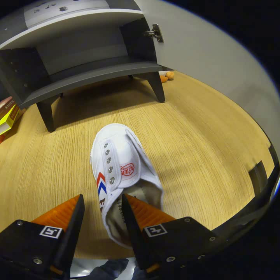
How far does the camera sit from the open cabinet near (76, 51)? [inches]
12.2 in
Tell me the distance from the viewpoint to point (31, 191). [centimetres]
15.0 cm
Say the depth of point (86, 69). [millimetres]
270 mm
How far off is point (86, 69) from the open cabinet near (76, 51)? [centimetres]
17.5 cm
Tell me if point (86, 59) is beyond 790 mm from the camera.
No
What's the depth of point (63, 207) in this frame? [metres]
0.093 m
